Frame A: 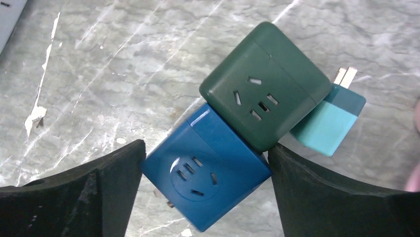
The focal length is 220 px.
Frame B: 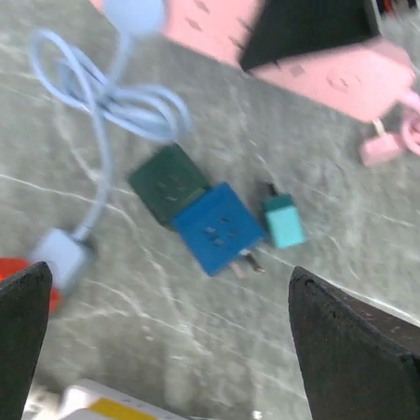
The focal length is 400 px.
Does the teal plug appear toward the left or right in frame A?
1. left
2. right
2.

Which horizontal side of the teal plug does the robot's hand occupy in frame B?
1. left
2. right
1.

